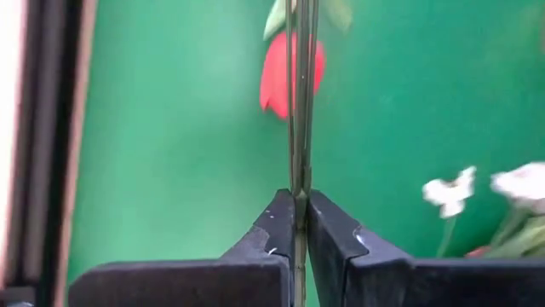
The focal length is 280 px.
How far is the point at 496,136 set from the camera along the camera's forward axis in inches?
7.87

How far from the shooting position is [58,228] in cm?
17.4

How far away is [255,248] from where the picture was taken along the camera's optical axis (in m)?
0.062

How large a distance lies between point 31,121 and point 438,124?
258 mm

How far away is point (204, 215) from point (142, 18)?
13.1 cm

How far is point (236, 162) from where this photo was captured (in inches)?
7.25

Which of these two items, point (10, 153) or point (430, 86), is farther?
point (430, 86)

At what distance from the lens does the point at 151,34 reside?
0.558 ft

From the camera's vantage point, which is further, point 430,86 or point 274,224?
point 430,86

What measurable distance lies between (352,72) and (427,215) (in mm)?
117

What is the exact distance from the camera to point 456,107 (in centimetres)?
19.4

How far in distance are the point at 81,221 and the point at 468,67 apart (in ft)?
0.929

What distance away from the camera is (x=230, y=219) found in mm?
188

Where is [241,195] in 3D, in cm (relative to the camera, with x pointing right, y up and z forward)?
(-2.3, -2.7, 18.7)

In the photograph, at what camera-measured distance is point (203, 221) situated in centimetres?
18.6

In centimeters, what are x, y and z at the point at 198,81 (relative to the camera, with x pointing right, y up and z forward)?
(-4.9, 4.8, 17.6)

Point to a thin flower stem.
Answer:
(300, 101)
